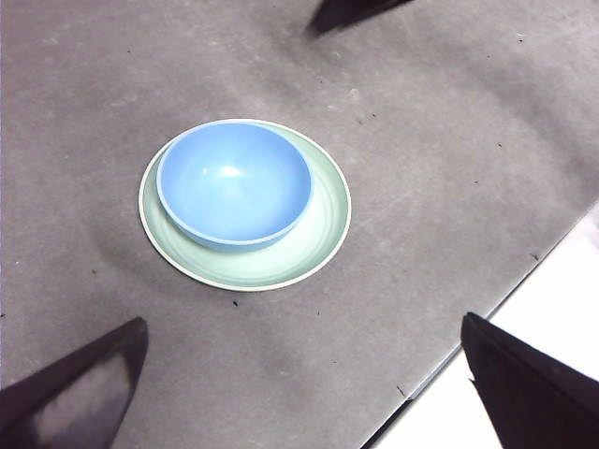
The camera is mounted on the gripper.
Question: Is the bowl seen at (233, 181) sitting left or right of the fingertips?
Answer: left

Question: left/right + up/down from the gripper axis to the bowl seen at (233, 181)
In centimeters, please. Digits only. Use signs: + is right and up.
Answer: [-7.6, -4.0]

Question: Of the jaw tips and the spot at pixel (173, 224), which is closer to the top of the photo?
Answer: the spot at pixel (173, 224)

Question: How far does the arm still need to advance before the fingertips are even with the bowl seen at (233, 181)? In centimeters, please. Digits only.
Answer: 31.8

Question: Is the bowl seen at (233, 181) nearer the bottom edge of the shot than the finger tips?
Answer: no

